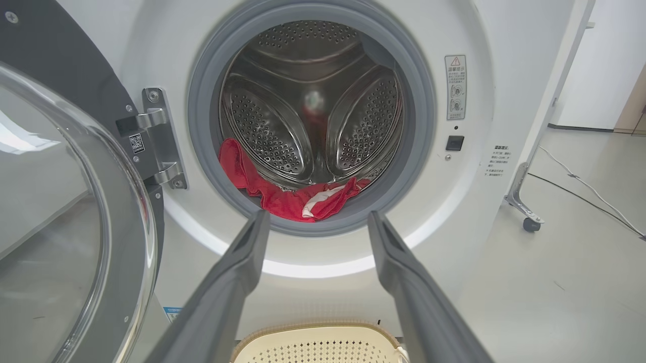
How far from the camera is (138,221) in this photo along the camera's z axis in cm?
20.5

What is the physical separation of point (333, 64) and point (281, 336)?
1.865 ft

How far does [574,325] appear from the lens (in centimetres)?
58.9

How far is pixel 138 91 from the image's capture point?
280mm

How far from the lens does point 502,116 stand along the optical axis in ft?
0.99

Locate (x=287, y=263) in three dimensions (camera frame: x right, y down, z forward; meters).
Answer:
(-0.064, 0.122, 0.426)

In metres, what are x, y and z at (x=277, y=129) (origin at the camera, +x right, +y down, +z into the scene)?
(-0.123, -0.167, 0.648)

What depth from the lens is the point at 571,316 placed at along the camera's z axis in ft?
2.01

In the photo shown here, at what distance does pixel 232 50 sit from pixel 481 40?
280 millimetres

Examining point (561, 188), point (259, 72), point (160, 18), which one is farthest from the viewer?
point (561, 188)

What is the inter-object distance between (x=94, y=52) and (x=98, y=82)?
26mm

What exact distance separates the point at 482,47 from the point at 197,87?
334 mm

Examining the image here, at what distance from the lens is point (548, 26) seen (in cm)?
25.6

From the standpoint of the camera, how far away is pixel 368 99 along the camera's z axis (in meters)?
0.61

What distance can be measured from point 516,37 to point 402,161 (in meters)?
0.19

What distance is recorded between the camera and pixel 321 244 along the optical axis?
0.40 m

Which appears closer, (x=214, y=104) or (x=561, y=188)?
(x=214, y=104)

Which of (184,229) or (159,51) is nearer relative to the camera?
(159,51)

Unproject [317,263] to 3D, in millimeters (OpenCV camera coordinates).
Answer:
(-13, 123, 431)

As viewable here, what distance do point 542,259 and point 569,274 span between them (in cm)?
7.8

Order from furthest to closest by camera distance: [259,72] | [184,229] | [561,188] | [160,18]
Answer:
[561,188], [259,72], [184,229], [160,18]

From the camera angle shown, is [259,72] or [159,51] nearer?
[159,51]

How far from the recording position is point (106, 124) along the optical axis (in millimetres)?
231
